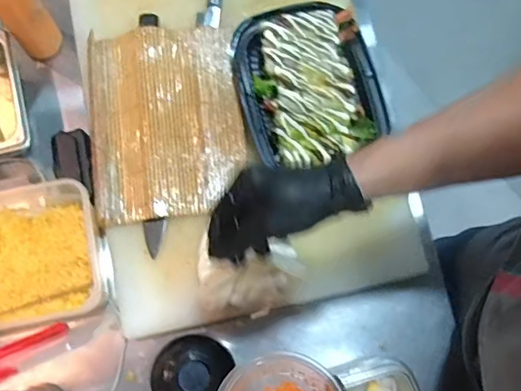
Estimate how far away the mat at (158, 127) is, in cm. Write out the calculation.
Edges: (160, 26), (160, 219)
True size ≈ 25.9 cm
Apparent size = 219 - 26 = 193 px
Focal length ≈ 490 px
Distance = focal length × true size / apparent size = 490 × 25.9 / 193 = 65.8 cm
